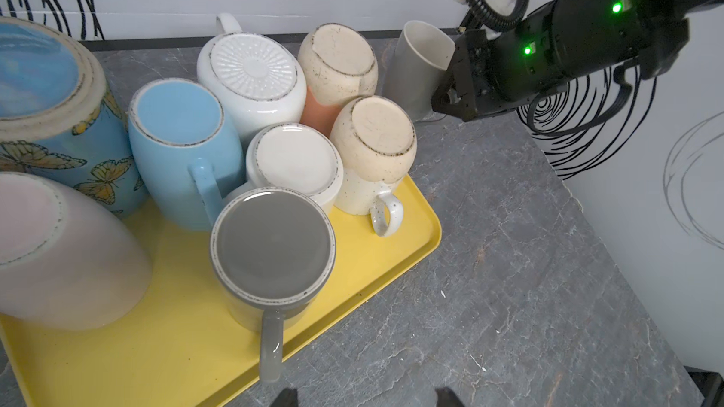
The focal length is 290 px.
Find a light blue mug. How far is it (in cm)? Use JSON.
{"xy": [182, 153], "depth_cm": 19.5}
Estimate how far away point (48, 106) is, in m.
0.164
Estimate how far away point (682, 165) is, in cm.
42.5
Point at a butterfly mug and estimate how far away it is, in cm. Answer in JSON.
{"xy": [34, 107], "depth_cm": 16.1}
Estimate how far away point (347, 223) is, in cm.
33.4
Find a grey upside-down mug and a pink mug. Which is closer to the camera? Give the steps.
Grey upside-down mug: at (273, 245), depth ≈ 18.2 cm
Pink mug: at (34, 249), depth ≈ 14.7 cm
Depths: 14.7 < 18.2
Answer: pink mug
